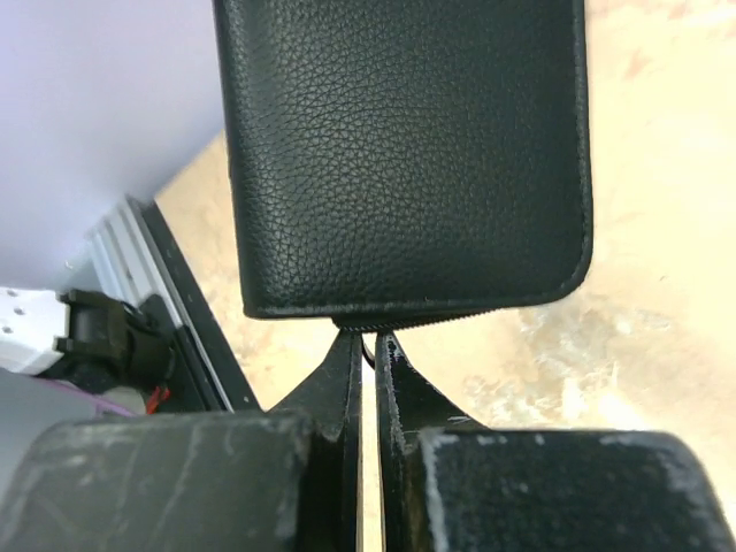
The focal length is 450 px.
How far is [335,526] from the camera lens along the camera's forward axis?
0.190ft

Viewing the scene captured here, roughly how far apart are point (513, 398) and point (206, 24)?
23.00 inches

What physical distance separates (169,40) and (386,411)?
2.133ft

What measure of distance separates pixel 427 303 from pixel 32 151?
680 millimetres

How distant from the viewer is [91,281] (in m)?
0.658

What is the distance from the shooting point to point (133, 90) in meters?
0.588

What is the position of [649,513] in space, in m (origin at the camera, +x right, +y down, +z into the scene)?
(0.018, 0.015, 0.030)

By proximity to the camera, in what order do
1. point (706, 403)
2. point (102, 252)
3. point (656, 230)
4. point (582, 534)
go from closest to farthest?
point (582, 534) < point (706, 403) < point (656, 230) < point (102, 252)

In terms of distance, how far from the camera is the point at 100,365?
16.92 inches

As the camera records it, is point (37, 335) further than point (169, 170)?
No

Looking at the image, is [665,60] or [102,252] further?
[102,252]

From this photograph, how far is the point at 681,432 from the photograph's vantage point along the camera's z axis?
325 mm

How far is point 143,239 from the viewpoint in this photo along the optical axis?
649 millimetres

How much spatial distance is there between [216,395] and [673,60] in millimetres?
576

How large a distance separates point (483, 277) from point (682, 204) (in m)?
0.375

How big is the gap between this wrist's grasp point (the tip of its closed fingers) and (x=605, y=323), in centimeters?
29.2

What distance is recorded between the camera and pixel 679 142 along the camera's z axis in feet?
1.299

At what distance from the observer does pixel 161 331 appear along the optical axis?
21.85 inches

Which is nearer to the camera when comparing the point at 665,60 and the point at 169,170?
the point at 665,60

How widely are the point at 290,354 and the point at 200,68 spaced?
1.380 ft

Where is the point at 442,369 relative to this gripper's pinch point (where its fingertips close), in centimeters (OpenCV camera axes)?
(6.1, 6.1, 26.3)

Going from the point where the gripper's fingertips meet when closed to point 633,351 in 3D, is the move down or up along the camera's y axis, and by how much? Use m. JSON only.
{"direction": "down", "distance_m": 0.036}

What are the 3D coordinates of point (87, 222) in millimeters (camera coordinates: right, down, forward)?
(-440, -92, 681)

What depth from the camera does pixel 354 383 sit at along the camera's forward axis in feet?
0.319

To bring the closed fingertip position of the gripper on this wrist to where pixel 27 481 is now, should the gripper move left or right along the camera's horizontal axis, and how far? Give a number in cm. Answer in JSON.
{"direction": "left", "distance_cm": 2.3}

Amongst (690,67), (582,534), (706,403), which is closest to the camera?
(582,534)

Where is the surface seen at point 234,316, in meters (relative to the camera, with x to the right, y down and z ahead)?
(-0.169, 0.040, 0.534)
